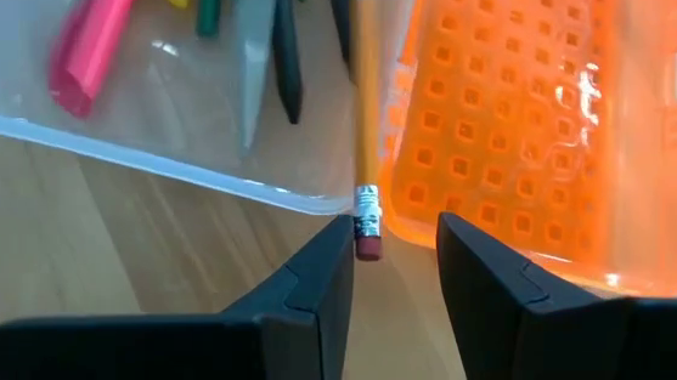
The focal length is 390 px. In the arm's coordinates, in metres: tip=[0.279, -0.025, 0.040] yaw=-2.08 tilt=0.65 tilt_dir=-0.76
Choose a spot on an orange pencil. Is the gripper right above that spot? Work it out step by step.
Orange pencil: pixel (366, 47)
Where the gripper would land: (394, 229)
Gap right in the picture ≈ -0.002 m
Gap up in the picture ≈ 0.075 m
Picture right, in the arm's axes = (cos(yaw), sin(yaw)) = (cos(-2.08), sin(-2.08)) = (-0.487, -0.873)
Picture up, in the arm's axes = (-sin(yaw), cos(yaw)) = (0.873, -0.487)
Move = gap right × picture right + gap up × picture up = -0.002 × (-0.487, -0.873) + 0.075 × (0.873, -0.487) = (0.066, -0.035) m
Target = tip + move = (0.279, -0.025) + (0.066, -0.035) = (0.345, -0.060) m
Length of the move = √(0.066² + (-0.035)²) = 0.075 m
Lined up (within 0.02 m)? 0.075 ≥ 0.02, so no
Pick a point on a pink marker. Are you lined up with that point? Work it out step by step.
Pink marker: pixel (96, 22)
Where the gripper would land: (394, 229)
Gap right in the picture ≈ -0.101 m
Gap up in the picture ≈ 0.076 m
Picture right, in the arm's axes = (cos(yaw), sin(yaw)) = (cos(-2.08), sin(-2.08)) = (-0.487, -0.873)
Picture up, in the arm's axes = (-sin(yaw), cos(yaw)) = (0.873, -0.487)
Move = gap right × picture right + gap up × picture up = -0.101 × (-0.487, -0.873) + 0.076 × (0.873, -0.487) = (0.116, 0.051) m
Target = tip + move = (0.279, -0.025) + (0.116, 0.051) = (0.395, 0.026) m
Length of the move = √(0.116² + 0.051²) = 0.127 m
Lined up (within 0.02 m)? 0.127 ≥ 0.02, so no
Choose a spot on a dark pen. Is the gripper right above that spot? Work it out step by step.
Dark pen: pixel (285, 32)
Where the gripper would land: (394, 229)
Gap right in the picture ≈ -0.034 m
Gap up in the picture ≈ 0.081 m
Picture right, in the arm's axes = (cos(yaw), sin(yaw)) = (cos(-2.08), sin(-2.08)) = (-0.487, -0.873)
Picture up, in the arm's axes = (-sin(yaw), cos(yaw)) = (0.873, -0.487)
Move = gap right × picture right + gap up × picture up = -0.034 × (-0.487, -0.873) + 0.081 × (0.873, -0.487) = (0.087, -0.010) m
Target = tip + move = (0.279, -0.025) + (0.087, -0.010) = (0.366, -0.035) m
Length of the move = √(0.087² + (-0.010)²) = 0.088 m
Lined up (within 0.02 m)? 0.088 ≥ 0.02, so no
